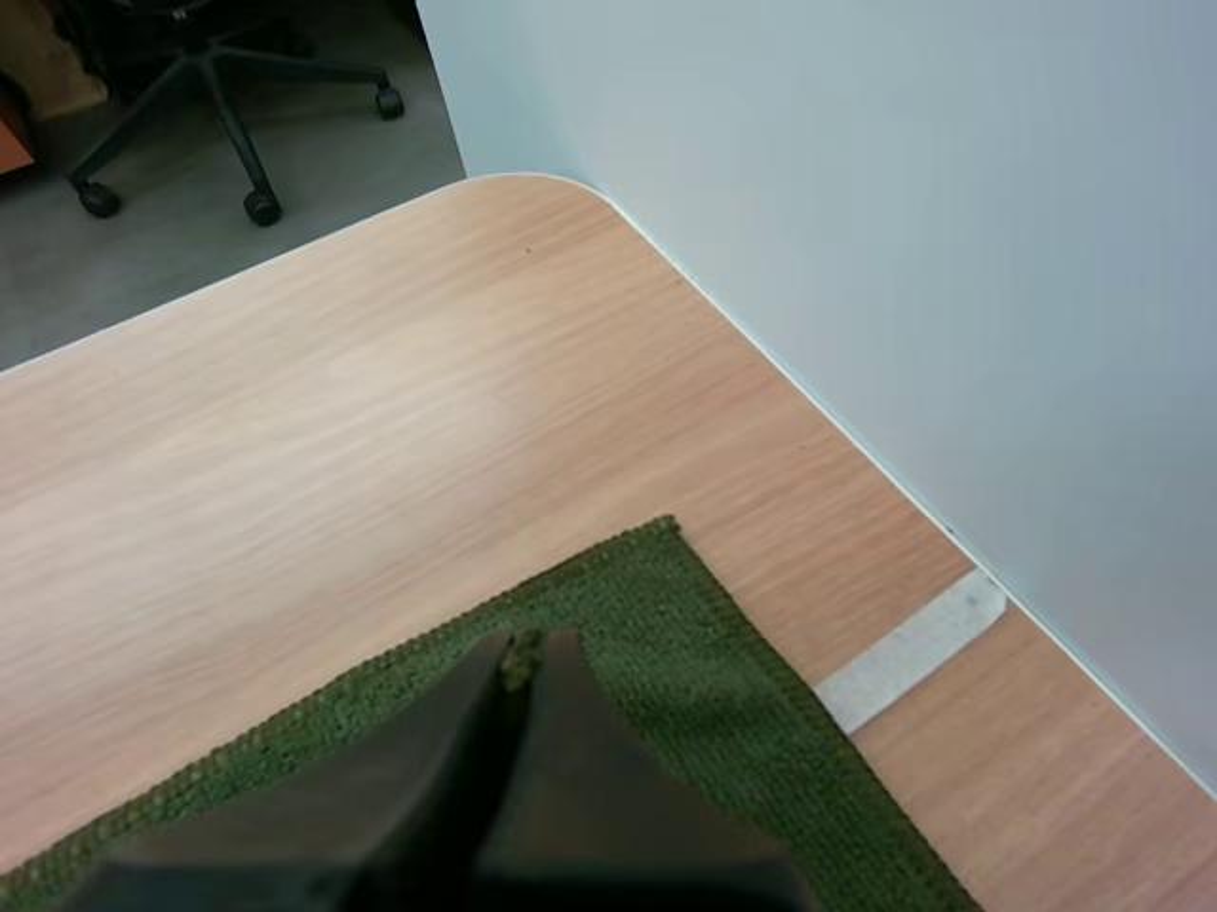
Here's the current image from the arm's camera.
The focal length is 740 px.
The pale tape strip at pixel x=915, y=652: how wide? About 1.2 cm.
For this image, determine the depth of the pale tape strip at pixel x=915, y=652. It's roughly 16.4 cm from the lens.
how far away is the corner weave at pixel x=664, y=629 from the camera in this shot It's about 16.9 cm away.
